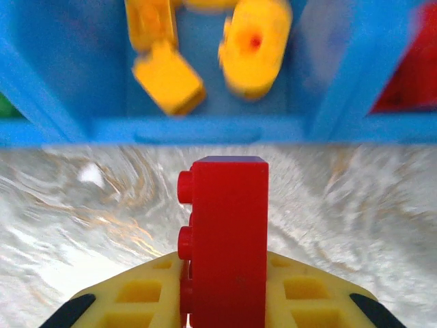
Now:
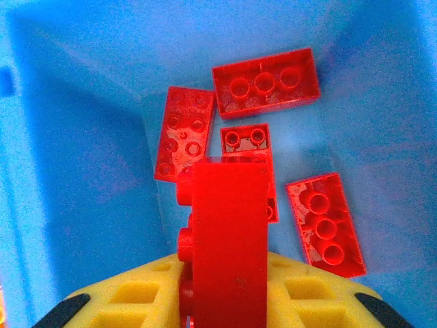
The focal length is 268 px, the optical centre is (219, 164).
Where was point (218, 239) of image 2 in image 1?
moved
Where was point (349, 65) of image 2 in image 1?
out of view
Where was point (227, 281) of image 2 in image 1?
moved
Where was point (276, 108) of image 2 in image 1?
out of view
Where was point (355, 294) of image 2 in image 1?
on the gripper
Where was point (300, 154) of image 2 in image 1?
out of view
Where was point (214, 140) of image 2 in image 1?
out of view
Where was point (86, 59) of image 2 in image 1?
out of view
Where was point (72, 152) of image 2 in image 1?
out of view
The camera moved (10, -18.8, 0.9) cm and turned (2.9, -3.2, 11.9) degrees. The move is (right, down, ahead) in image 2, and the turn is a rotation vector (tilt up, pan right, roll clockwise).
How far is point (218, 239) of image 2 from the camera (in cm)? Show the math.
Same point in image 1: it moved, so can't triangulate
Estimated depth ~ 6.5 cm
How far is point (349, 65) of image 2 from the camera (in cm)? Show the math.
Same point in image 1: out of view, so can't triangulate
Estimated depth ~ 12.8 cm
